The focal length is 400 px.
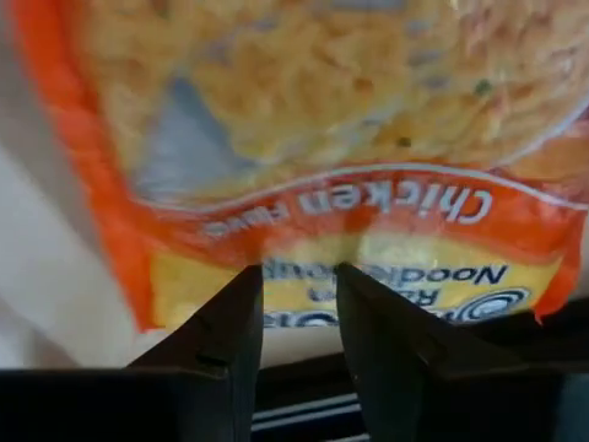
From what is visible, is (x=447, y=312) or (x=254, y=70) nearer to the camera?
(x=254, y=70)

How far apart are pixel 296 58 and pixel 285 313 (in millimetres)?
80

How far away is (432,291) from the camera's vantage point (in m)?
0.124

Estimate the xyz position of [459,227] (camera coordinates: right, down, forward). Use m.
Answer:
(0.043, 0.002, 0.108)

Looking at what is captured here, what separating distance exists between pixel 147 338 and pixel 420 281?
0.127m

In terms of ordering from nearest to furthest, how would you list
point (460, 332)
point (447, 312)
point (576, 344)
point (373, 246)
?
1. point (460, 332)
2. point (373, 246)
3. point (447, 312)
4. point (576, 344)

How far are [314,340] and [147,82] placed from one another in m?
0.143

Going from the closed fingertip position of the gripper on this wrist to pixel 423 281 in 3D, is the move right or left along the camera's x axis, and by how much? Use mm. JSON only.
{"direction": "right", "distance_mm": 34}

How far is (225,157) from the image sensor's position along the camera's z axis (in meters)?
0.093

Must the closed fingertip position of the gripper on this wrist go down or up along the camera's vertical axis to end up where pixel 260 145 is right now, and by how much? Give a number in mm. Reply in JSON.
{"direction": "up", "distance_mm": 35}

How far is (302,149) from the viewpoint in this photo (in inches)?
3.62

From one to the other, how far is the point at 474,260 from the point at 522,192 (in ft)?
0.079

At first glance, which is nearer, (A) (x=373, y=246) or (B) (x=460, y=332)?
(B) (x=460, y=332)

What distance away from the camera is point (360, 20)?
78 mm

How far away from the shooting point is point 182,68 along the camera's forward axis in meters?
0.081

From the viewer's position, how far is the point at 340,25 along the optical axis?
0.256 feet

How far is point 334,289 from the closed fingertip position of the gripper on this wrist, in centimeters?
1.5

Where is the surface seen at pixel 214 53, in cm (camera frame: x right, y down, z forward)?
(-1.6, -3.4, 7.9)

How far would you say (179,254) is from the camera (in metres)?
0.113

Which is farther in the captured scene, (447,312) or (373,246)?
(447,312)

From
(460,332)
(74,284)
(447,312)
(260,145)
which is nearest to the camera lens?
(460,332)

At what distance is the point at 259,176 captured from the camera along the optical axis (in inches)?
3.78

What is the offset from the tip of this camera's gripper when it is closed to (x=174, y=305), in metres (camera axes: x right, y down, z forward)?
(-0.043, 0.009, 0.019)

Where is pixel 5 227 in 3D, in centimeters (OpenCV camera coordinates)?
(-10.3, 0.2, 13.5)

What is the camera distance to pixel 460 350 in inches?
2.51

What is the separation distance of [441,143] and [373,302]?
0.129 ft

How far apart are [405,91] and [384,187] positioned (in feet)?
0.078
